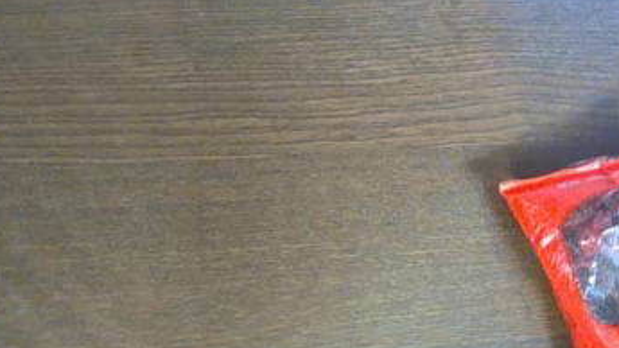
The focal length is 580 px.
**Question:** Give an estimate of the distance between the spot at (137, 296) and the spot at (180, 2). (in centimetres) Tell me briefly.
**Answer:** 17.5 cm or so.

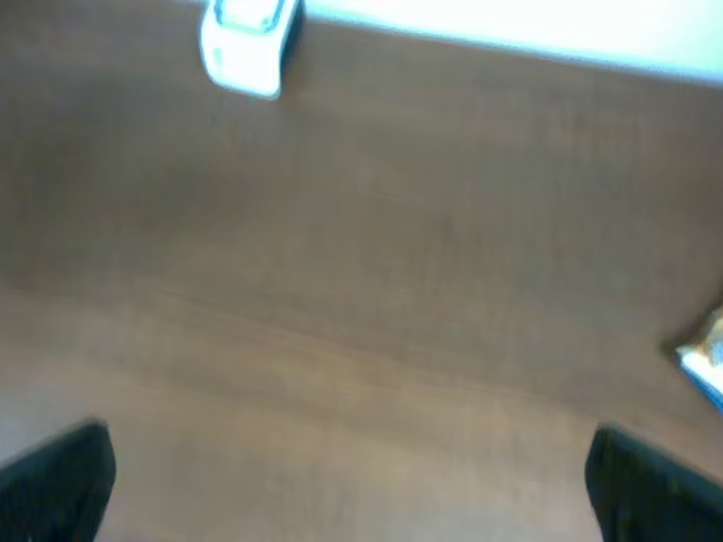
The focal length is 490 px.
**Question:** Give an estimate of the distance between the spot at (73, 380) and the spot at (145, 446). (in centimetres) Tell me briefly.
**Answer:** 9.2 cm or so.

